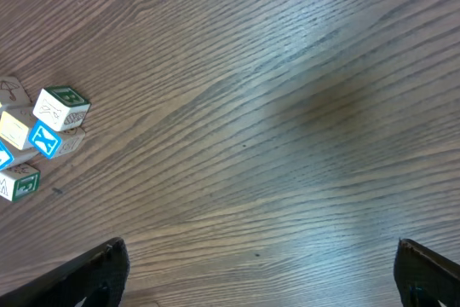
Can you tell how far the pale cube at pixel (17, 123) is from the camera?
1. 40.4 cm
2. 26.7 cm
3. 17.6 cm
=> 2. 26.7 cm
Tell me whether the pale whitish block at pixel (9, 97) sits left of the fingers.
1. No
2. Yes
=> 2. Yes
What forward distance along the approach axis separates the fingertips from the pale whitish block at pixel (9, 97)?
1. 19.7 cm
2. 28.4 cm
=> 1. 19.7 cm
